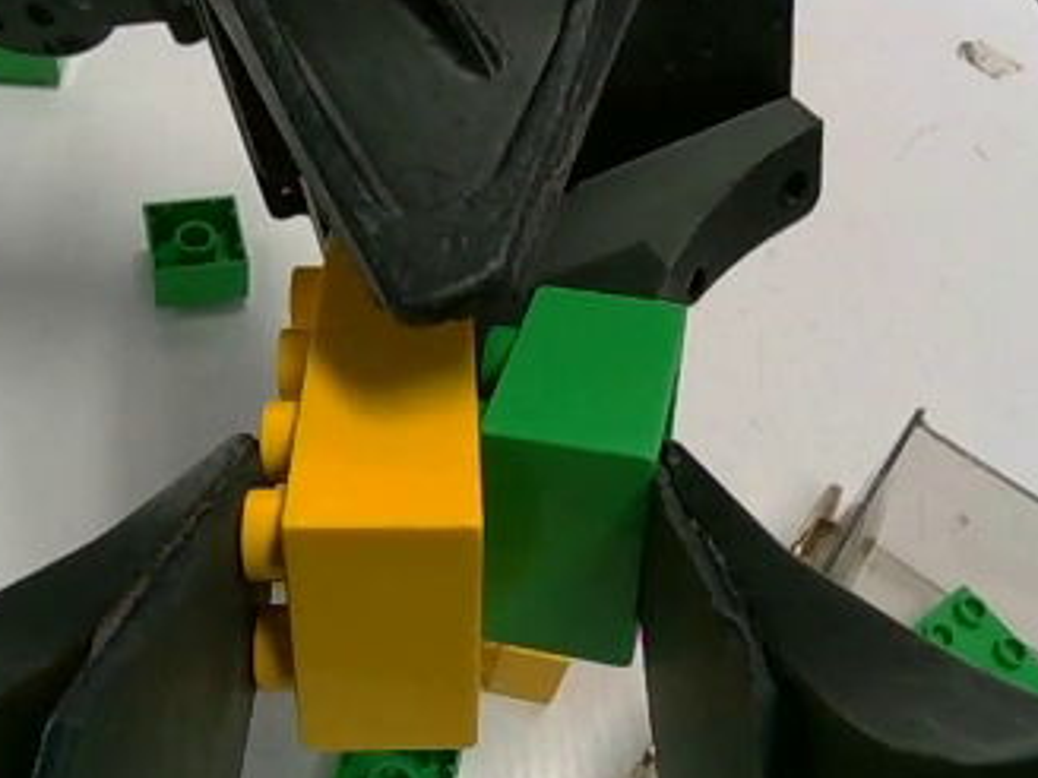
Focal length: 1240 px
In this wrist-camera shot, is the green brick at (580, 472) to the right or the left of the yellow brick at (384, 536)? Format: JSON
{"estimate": "right"}
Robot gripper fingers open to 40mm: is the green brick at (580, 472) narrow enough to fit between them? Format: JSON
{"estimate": true}
